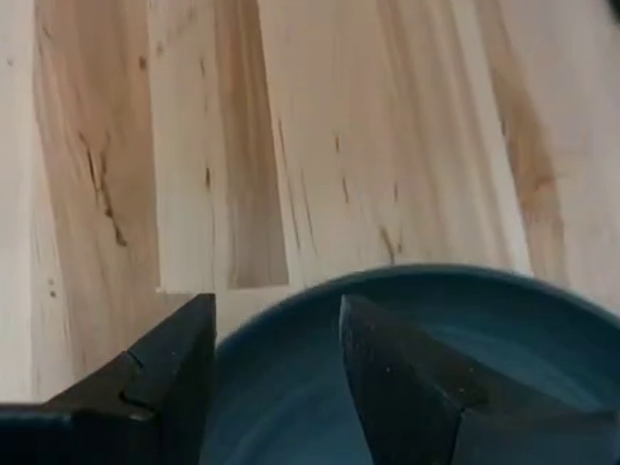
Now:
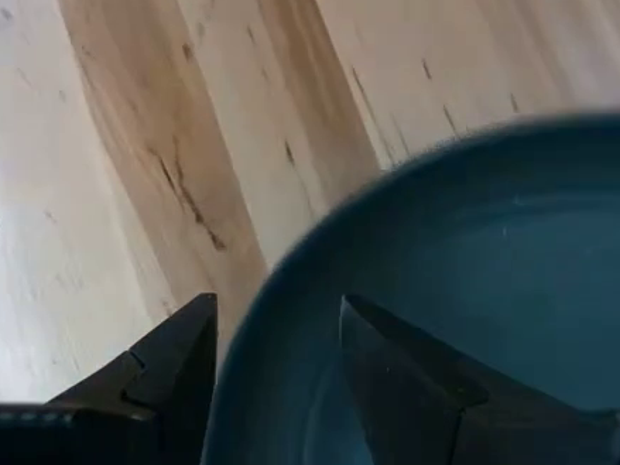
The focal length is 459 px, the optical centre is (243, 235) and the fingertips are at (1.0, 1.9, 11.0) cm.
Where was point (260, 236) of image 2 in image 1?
[162, 248]
